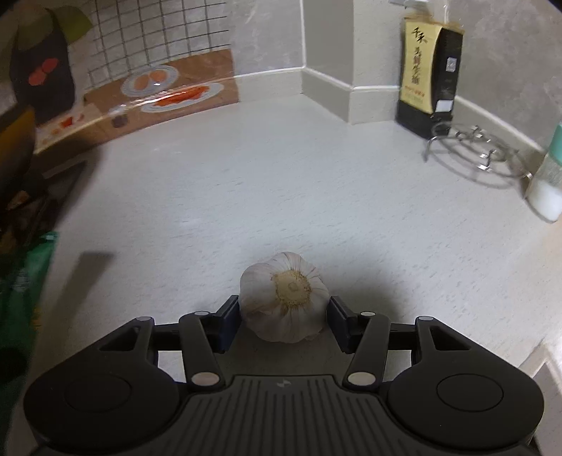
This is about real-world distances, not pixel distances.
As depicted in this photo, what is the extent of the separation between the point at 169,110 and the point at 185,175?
246mm

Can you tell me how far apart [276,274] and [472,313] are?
0.492 feet

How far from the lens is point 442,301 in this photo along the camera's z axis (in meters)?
0.16

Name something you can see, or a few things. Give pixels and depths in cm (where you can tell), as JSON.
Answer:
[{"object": "wire trivet", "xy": [473, 154]}, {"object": "soy sauce bottle", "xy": [428, 76], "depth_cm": 27.9}, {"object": "garlic bulb", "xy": [285, 300], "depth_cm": 11.9}]

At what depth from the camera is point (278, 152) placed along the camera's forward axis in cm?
32.4

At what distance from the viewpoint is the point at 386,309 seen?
165 mm

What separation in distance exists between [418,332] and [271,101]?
495 mm

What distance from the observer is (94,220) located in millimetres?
261

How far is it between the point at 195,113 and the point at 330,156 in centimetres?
31.1

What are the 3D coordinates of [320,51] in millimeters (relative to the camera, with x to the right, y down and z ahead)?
(71, -322, 404)

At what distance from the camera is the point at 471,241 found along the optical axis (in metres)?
0.20

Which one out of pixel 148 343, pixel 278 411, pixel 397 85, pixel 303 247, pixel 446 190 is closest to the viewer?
pixel 278 411

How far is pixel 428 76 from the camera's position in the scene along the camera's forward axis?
281mm

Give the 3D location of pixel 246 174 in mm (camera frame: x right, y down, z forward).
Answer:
(-38, -59, 291)

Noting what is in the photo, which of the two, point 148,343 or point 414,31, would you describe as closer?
point 148,343

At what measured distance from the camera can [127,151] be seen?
388 mm

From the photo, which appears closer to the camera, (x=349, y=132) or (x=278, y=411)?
(x=278, y=411)

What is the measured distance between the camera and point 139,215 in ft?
0.85
